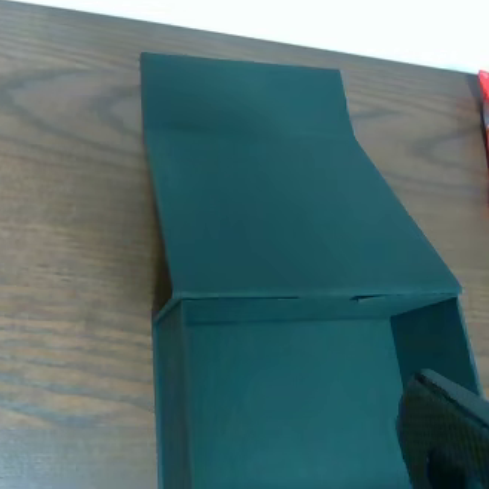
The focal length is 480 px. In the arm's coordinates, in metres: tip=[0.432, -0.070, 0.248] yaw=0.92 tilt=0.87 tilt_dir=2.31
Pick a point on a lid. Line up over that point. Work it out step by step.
Lid: at (287, 226)
Spot straight below the gripper: (88, 413)
Error right in the image ≈ 0.126 m
Error up in the image ≈ 0.125 m
Image right, in the arm's axes = (cos(yaw), sin(yaw)) = (cos(0.92), sin(0.92)) = (0.606, 0.796)
Image up, in the arm's axes = (-sin(yaw), cos(yaw)) = (-0.796, 0.606)
Move = error right × image right + error up × image up = 0.126 × (0.606, 0.796) + 0.125 × (-0.796, 0.606) = (-0.023, 0.176) m
Target = tip + move = (0.432, -0.070) + (-0.023, 0.176) = (0.409, 0.106) m
Length of the move = √((-0.023)² + 0.176²) = 0.177 m
Already lined up (within 0.02 m)? 0.177 ≥ 0.02, so no
